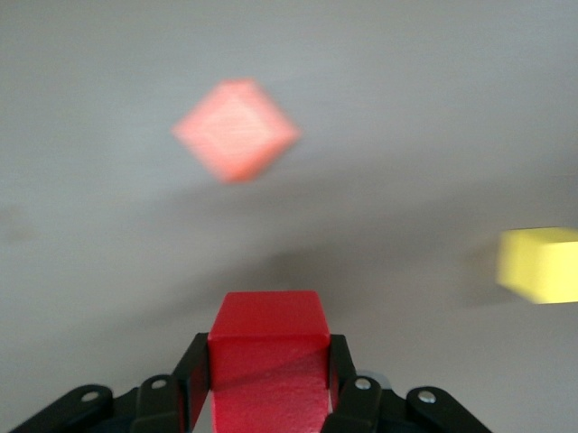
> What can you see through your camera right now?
A red block is between the black jaws of my gripper, with a blurry orange-pink block and a yellow block beyond it on a plain grey surface.
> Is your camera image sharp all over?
No, parts of it are blurry, especially the orange-pink block.
> distance the red cube at (270, 358) and the point at (156, 207)
Tell me briefly.
Around 179 mm.
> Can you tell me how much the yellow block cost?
No, I can't tell its price.
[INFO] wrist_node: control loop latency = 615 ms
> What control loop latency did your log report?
615 ms
